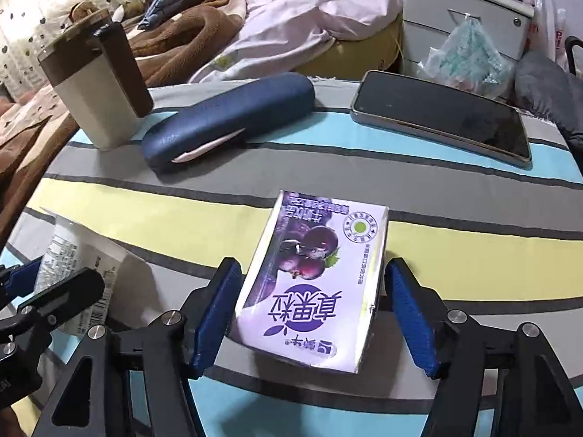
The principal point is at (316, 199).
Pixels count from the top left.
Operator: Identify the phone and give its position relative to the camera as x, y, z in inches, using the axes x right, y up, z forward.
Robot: (4.4, 2.8, 8.2)
